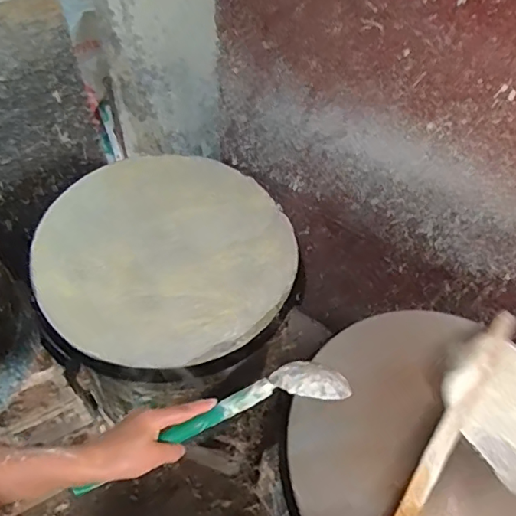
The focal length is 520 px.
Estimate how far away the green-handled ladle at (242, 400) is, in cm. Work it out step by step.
Opposite edges: (72, 489), (351, 388)
Actual size: about 33.5 cm
Size in pixels = sqrt((351 - 72)^2 + (489 - 388)^2) = 297 px
Depth = focal length * actual size / size in pixels = 520 * 33.5 / 297 = 58.7 cm
